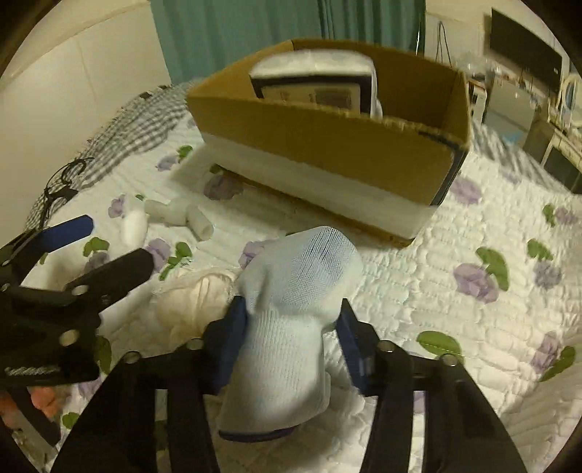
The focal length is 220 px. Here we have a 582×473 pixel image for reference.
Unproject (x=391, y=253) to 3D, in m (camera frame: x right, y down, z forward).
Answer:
(0.081, 0.007, 0.169)

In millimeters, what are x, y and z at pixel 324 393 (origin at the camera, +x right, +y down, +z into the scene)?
(16, 70, 88)

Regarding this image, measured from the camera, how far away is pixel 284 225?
19.7 cm

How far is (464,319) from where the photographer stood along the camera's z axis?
0.402 ft

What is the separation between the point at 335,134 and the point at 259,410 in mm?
140

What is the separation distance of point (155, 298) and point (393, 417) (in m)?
0.193

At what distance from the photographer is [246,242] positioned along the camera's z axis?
191mm

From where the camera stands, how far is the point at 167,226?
0.720 ft

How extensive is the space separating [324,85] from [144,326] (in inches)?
8.74

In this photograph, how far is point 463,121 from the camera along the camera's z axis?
93 mm

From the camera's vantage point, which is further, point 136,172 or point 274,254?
point 136,172

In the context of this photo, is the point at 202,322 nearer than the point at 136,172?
Yes

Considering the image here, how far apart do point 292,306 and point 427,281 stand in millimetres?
115

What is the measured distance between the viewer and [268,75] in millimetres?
115

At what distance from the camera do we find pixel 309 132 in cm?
11.8

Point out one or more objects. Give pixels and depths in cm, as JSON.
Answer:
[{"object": "bed", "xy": [455, 328], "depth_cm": 12.1}, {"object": "box", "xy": [364, 153], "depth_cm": 11.1}, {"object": "wrapped pack", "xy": [313, 78], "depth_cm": 11.0}]

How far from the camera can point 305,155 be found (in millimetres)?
136

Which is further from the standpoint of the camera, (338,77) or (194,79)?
(194,79)
